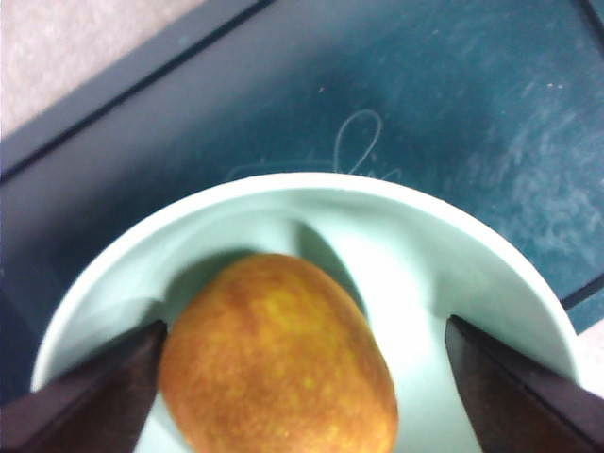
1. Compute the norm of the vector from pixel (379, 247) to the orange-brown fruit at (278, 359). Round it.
5 cm
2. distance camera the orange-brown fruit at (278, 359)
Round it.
10 cm
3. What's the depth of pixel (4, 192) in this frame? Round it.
15 cm
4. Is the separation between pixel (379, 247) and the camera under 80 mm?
No
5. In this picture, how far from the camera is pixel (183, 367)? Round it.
11 cm
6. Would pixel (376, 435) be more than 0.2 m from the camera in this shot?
No
